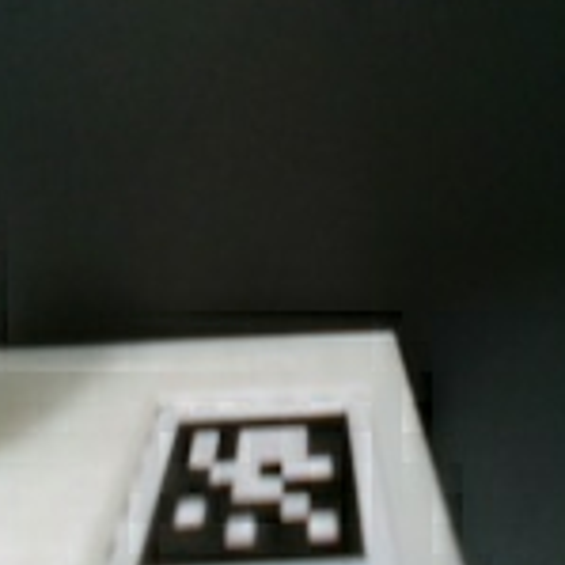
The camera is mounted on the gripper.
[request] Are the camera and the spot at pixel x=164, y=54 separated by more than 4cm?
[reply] yes
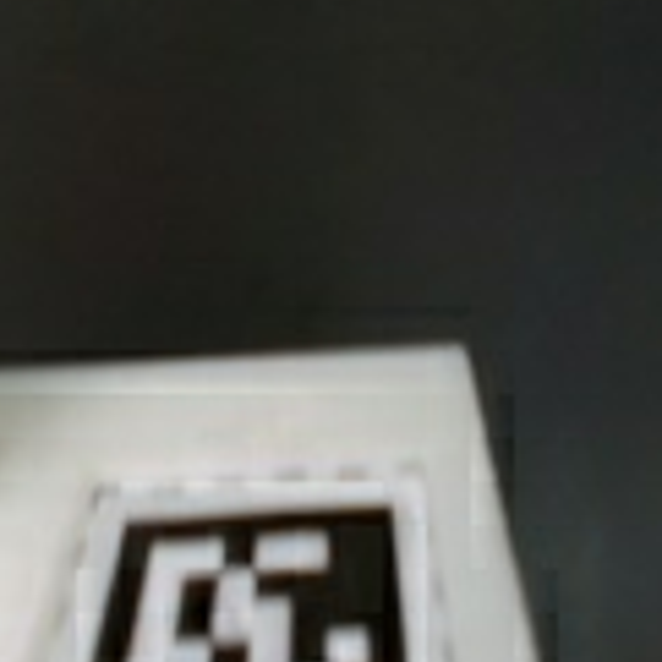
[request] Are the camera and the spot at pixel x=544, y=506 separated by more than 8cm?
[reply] yes
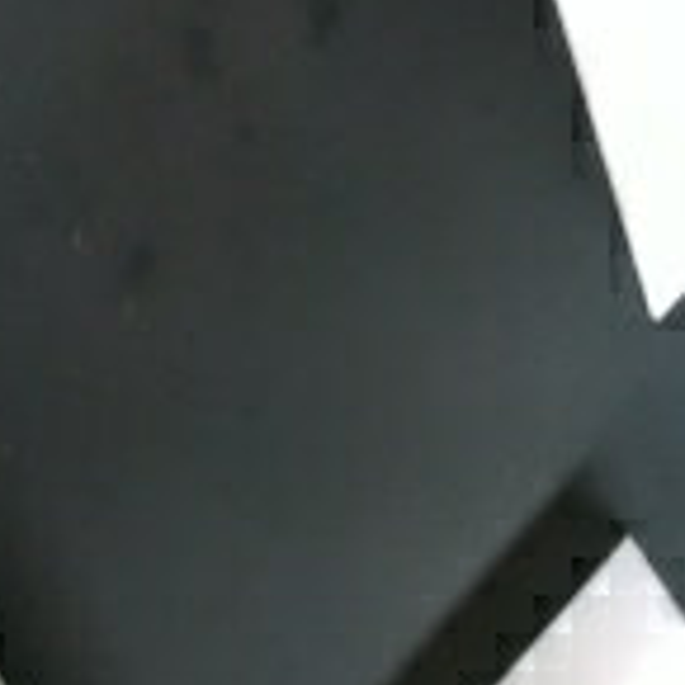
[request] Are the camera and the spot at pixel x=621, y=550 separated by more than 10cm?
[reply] yes
